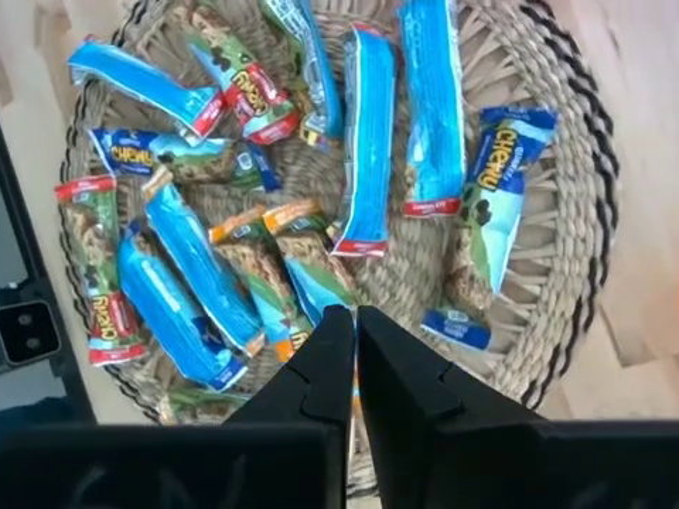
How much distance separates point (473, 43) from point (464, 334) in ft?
0.54

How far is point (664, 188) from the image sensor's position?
246 mm

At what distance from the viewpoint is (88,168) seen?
0.33 m

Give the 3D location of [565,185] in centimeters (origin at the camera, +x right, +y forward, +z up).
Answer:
(12.3, 25.5, 3.7)

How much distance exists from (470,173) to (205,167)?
0.16m

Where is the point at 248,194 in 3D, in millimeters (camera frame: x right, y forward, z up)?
(-60, 301, 40)

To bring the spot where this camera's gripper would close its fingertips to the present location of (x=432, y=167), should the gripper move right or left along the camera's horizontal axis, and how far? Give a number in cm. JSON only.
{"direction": "right", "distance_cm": 4.5}

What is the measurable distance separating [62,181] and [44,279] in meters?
0.08

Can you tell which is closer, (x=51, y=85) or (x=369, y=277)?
(x=369, y=277)

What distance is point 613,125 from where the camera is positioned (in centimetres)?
25.0

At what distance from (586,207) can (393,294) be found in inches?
4.56

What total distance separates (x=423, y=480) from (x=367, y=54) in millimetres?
234

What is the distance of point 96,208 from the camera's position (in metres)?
0.32

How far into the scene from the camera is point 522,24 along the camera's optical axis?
255 mm

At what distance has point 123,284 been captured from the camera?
1.009 feet

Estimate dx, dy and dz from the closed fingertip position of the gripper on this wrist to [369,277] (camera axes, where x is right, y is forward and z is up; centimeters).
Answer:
(1.3, 17.5, 0.4)

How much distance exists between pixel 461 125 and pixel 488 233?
6.0 cm

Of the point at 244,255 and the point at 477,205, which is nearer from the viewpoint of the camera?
the point at 477,205

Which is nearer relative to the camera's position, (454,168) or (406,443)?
(406,443)

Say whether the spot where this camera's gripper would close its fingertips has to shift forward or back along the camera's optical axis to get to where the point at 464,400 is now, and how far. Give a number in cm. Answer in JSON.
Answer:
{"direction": "back", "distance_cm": 4.5}

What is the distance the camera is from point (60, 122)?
13.46 inches

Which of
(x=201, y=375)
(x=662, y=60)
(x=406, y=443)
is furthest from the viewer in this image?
(x=201, y=375)

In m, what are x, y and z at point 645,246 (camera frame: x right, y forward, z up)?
(0.162, 0.250, 0.004)

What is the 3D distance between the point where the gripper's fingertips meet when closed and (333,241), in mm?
162

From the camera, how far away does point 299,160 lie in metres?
0.29

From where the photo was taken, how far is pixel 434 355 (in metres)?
0.08

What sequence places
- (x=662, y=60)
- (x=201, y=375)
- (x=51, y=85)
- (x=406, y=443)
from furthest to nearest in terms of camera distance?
(x=51, y=85) > (x=201, y=375) > (x=662, y=60) > (x=406, y=443)
